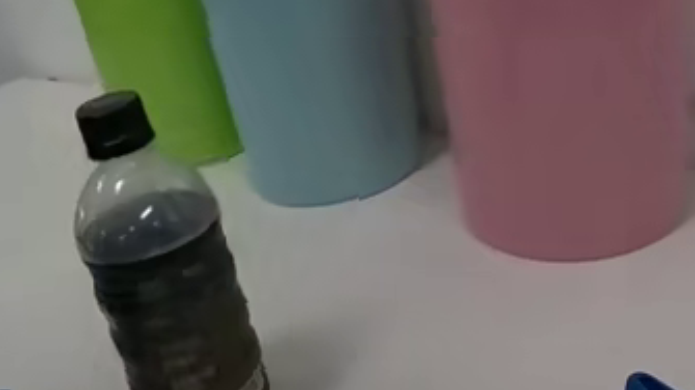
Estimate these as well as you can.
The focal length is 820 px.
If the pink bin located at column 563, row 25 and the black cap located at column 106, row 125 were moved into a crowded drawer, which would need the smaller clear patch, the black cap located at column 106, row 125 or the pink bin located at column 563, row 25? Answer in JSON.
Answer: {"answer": "the black cap"}
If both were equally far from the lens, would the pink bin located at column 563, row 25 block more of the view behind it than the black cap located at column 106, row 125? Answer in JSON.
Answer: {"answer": "yes"}
